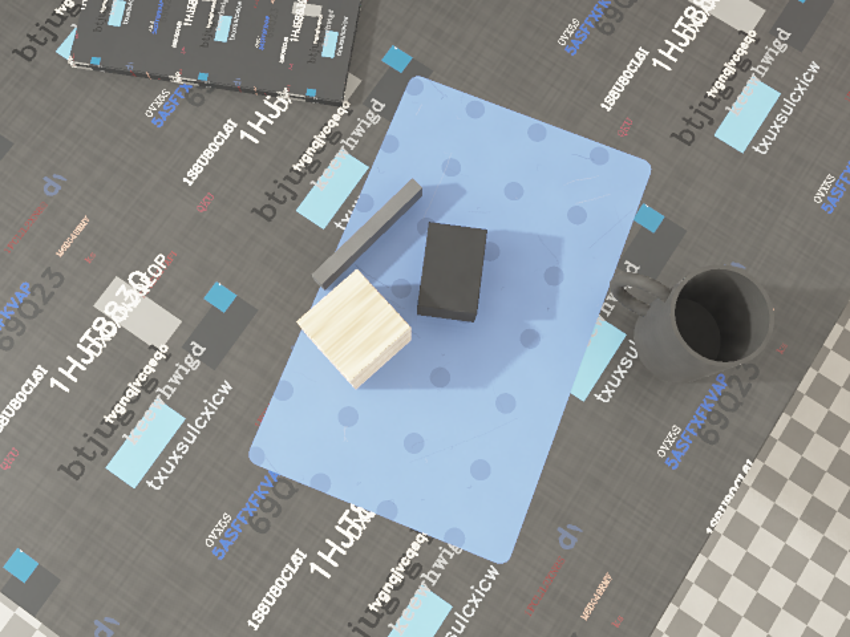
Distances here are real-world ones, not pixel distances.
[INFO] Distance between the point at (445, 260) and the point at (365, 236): 66mm
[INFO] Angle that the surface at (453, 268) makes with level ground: 0 degrees
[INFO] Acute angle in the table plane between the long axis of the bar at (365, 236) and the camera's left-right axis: 45 degrees
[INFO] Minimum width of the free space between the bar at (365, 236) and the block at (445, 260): 26mm
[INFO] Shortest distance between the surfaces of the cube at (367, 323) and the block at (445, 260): 17mm
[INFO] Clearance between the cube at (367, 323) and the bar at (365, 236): 17mm
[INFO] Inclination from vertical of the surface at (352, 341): 90 degrees
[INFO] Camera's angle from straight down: 11 degrees
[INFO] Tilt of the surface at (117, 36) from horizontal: 0 degrees
